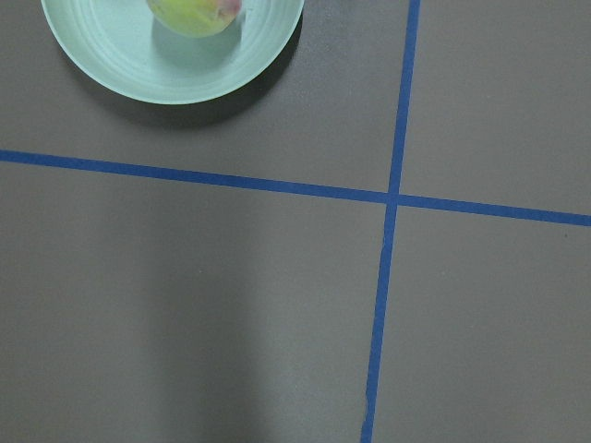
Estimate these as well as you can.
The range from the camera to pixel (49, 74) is 15.3 inches.
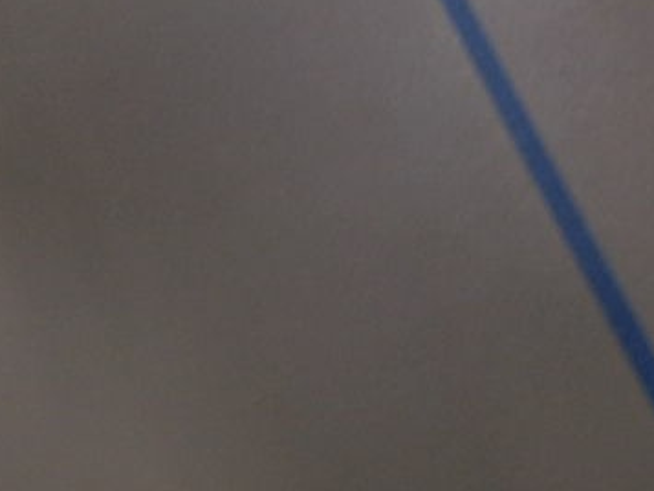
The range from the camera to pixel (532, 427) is 12.4 inches.
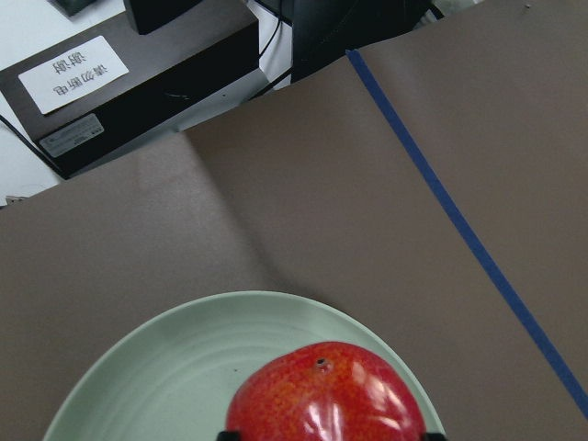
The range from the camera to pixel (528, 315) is 11.7 inches.
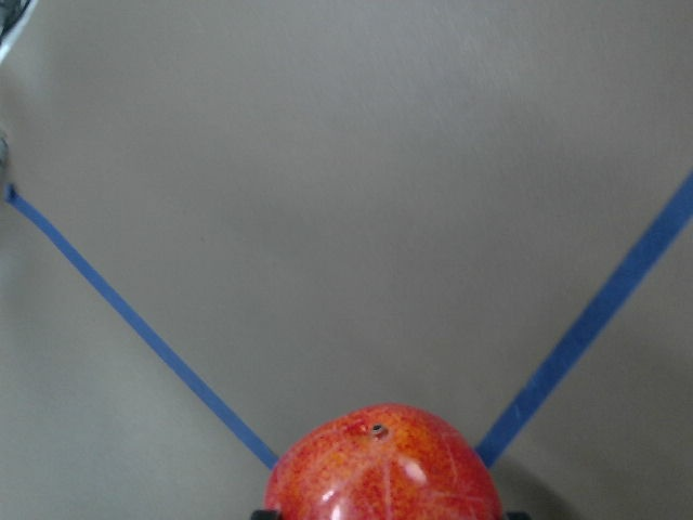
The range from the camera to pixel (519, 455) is 8.6 inches.
